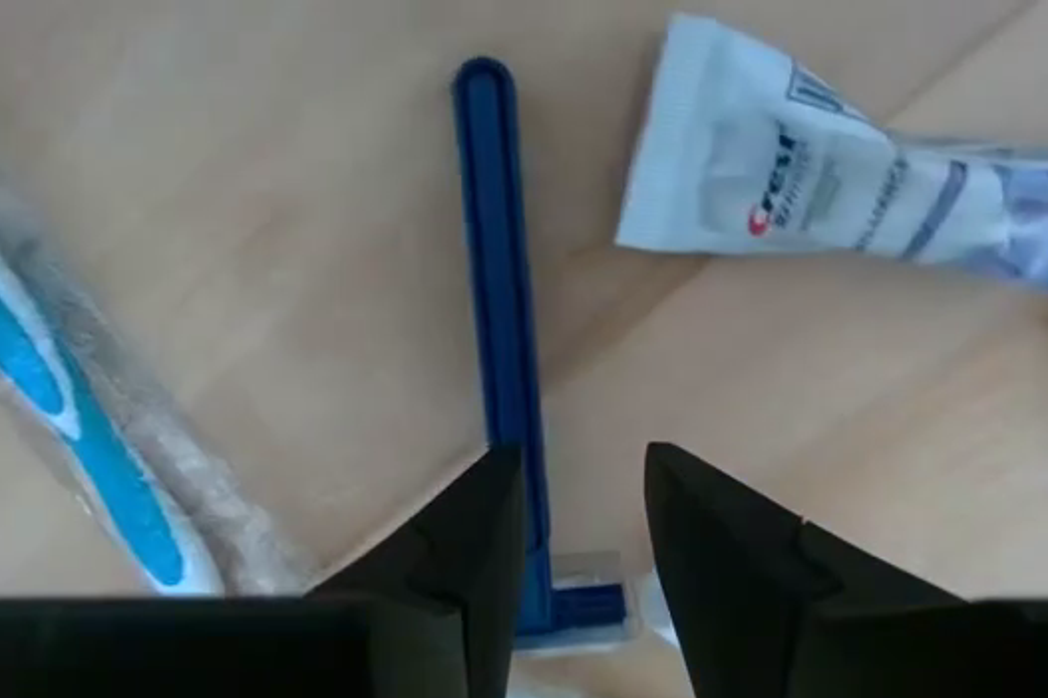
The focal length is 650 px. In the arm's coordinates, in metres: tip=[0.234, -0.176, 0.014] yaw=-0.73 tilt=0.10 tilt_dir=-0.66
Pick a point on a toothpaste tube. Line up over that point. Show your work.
Toothpaste tube: at (864, 168)
Spot straight below the gripper: (564, 408)
Error right in the image ~ 0.049 m
Error up in the image ~ 0.050 m
Image right, in the arm's axes = (cos(yaw), sin(yaw)) = (cos(-0.73), sin(-0.73)) = (0.745, -0.667)
Image up, in the arm's axes = (-sin(yaw), cos(yaw)) = (0.667, 0.745)
Move = error right * image right + error up * image up = 0.049 * (0.745, -0.667) + 0.050 * (0.667, 0.745) = (0.070, 0.005) m
New position = tip + move = (0.234, -0.176) + (0.070, 0.005) = (0.304, -0.171) m
Distance to move = sqrt(0.070**2 + 0.005**2) = 0.070 m
Lined up already (within 0.02 m)? 0.070 >= 0.02, so no
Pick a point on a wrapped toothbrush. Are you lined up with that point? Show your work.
Wrapped toothbrush: at (70, 420)
Spot straight below the gripper: (564, 408)
Error right in the image ~ -0.101 m
Error up in the image ~ 0.001 m
Image right, in the arm's axes = (cos(yaw), sin(yaw)) = (cos(-0.73), sin(-0.73)) = (0.745, -0.667)
Image up, in the arm's axes = (-sin(yaw), cos(yaw)) = (0.667, 0.745)
Move = error right * image right + error up * image up = -0.101 * (0.745, -0.667) + 0.001 * (0.667, 0.745) = (-0.075, 0.068) m
New position = tip + move = (0.234, -0.176) + (-0.075, 0.068) = (0.159, -0.108) m
Distance to move = sqrt((-0.075)**2 + 0.068**2) = 0.101 m
Lined up (within 0.02 m)? 0.101 >= 0.02, so no
